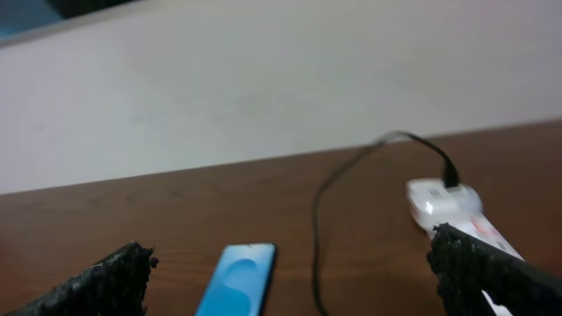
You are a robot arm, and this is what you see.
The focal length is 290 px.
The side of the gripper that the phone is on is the left.
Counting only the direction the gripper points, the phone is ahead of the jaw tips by 16 cm.
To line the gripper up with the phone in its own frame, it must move 20 cm down.
